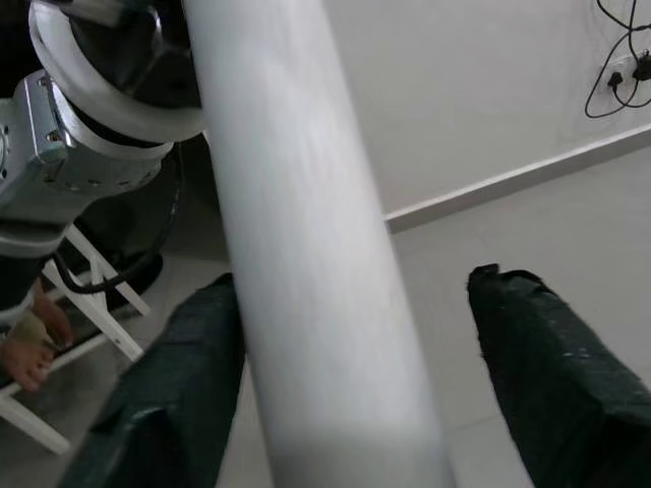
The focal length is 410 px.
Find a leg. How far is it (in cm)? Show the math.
Pixel: (315, 253)
Edges: (232, 261), (386, 230)
Span in the image = √((386 - 232)² + (261 - 230)²) = 157 px
Actual span ≈ 3.4 cm
Distance from the camera = focal length · actual span / span in the image = 410 · 3.4 / 157 = 8.9 cm
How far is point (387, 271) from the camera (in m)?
0.087
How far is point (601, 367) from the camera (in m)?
0.061
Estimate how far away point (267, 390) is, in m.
0.081
